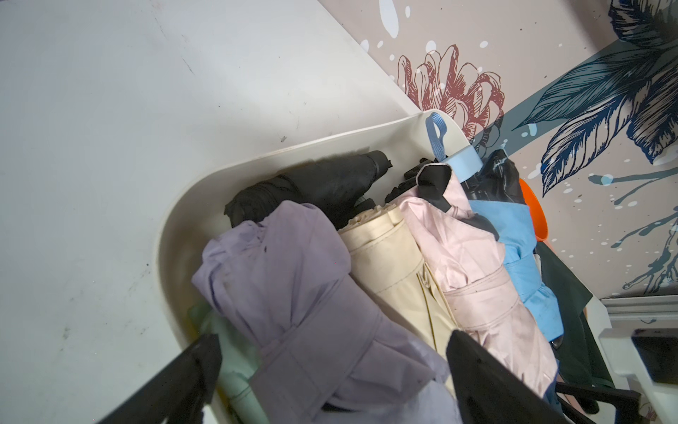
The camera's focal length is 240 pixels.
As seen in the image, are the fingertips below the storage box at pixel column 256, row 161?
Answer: yes
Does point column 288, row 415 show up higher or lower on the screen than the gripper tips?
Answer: lower
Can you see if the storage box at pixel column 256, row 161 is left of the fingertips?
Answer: yes
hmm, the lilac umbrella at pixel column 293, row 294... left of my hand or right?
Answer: left
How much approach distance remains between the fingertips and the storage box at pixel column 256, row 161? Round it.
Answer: ~0.08 meters
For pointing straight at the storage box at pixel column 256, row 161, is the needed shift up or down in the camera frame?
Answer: up
